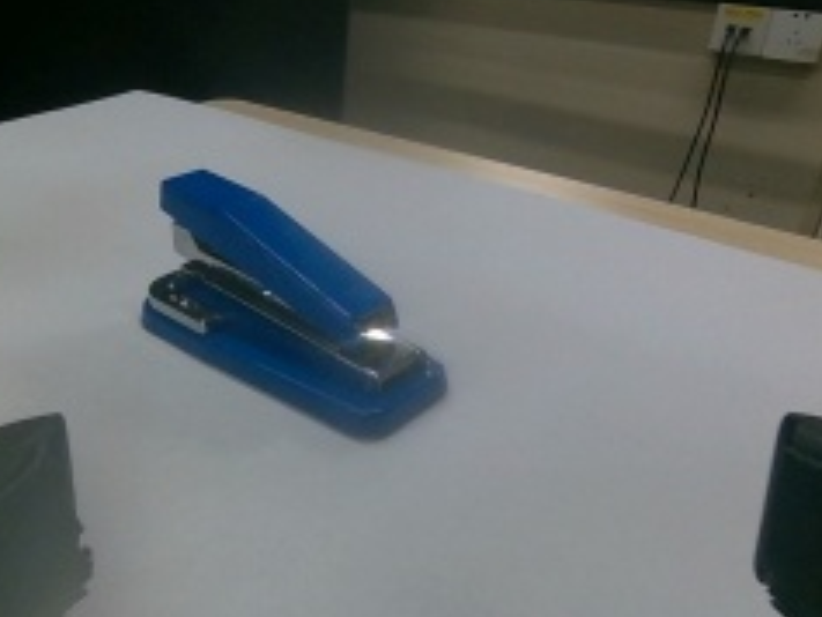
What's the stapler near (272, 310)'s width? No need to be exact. I'd estimate 58 millimeters.
